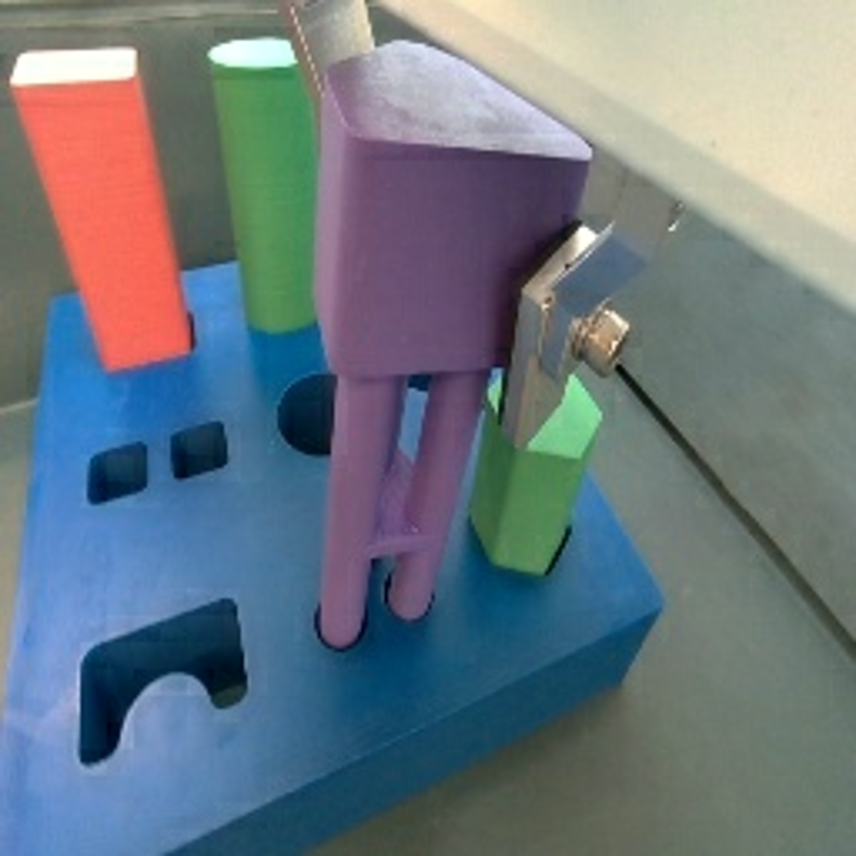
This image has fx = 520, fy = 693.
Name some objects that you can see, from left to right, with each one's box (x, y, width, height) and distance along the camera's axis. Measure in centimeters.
blue board with holes: [0, 264, 662, 592], 17.4 cm
red rectangular block: [10, 47, 181, 324], 19.6 cm
green cylinder: [207, 37, 111, 297], 22.0 cm
green hexagonal block: [471, 378, 131, 197], 19.0 cm

